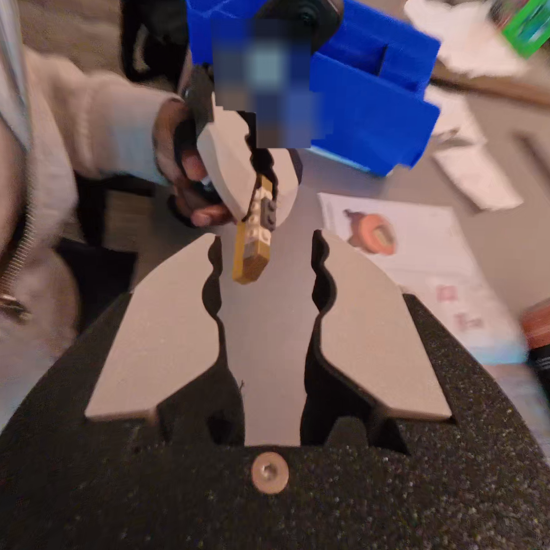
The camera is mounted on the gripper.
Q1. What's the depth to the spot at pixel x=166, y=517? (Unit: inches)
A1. 1.8

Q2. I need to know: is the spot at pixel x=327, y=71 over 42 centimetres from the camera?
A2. no

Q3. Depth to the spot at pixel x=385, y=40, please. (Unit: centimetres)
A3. 42.4

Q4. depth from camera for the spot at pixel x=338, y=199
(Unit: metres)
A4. 0.357

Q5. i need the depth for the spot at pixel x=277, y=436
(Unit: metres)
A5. 0.226

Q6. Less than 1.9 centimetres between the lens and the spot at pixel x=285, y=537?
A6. no

